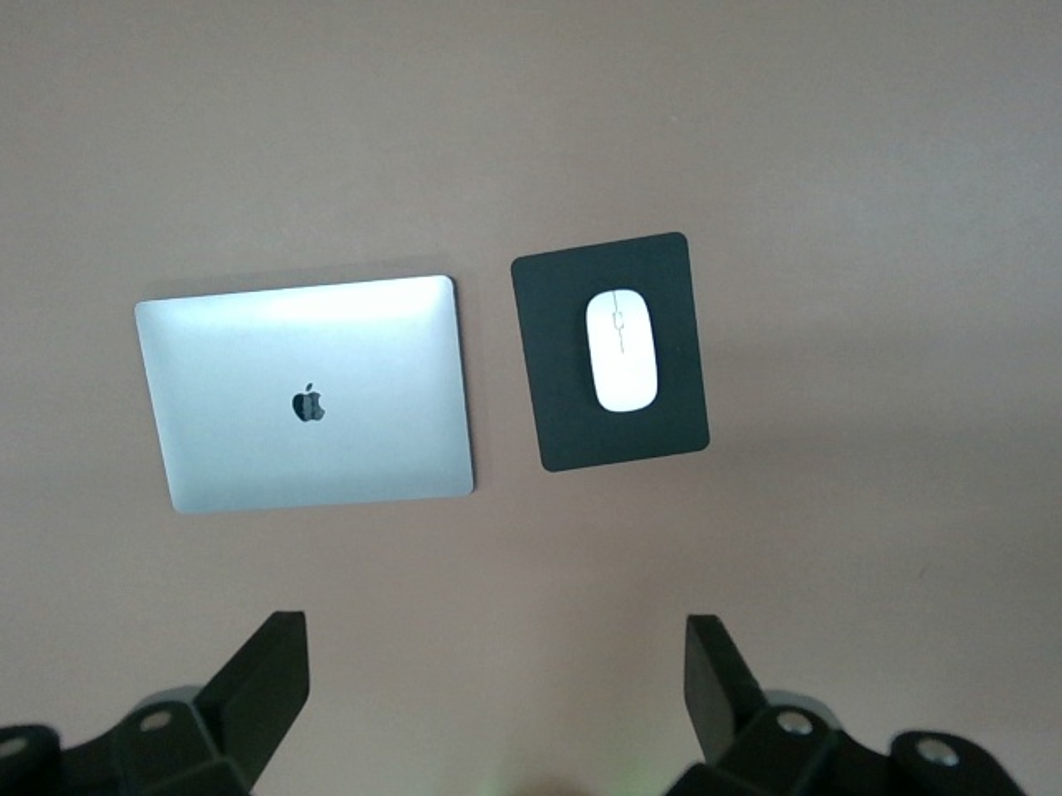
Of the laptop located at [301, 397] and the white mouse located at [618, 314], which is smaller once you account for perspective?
The white mouse.
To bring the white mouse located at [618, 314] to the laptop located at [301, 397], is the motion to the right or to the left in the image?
Left.
